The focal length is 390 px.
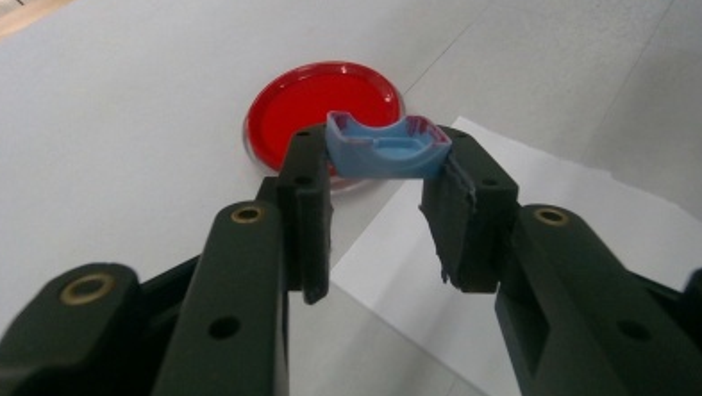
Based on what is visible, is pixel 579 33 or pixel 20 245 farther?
pixel 579 33

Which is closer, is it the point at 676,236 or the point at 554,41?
the point at 676,236

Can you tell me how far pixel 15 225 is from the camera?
0.190m

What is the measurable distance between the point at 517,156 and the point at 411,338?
0.097m

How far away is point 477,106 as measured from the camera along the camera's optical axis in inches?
7.85

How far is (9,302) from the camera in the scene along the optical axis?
16.6cm

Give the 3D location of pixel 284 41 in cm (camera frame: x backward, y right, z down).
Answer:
(-25.1, -4.3, -10.2)

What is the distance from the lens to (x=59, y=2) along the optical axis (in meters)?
0.360

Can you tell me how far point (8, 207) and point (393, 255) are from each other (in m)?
0.198

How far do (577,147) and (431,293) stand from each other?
100mm

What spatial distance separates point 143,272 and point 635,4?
0.309 meters

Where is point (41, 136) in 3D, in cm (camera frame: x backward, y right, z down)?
(-22.6, -18.2, -3.6)

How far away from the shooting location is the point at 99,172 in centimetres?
20.4

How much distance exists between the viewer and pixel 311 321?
147 mm

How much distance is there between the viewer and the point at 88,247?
0.178 metres

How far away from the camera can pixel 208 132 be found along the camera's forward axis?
0.211 m
